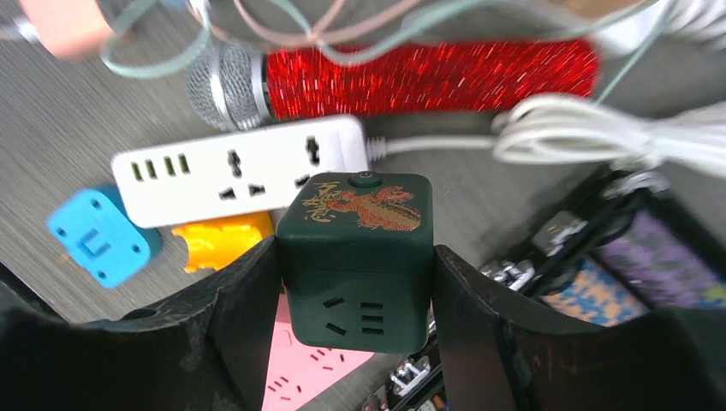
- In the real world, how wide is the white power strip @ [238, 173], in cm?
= 4.9
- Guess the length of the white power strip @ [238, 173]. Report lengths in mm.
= 158
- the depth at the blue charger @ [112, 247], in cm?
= 26.1
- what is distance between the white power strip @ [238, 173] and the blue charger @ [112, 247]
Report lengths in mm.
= 116
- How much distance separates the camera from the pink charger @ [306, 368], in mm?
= 261
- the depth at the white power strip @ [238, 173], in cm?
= 23.0
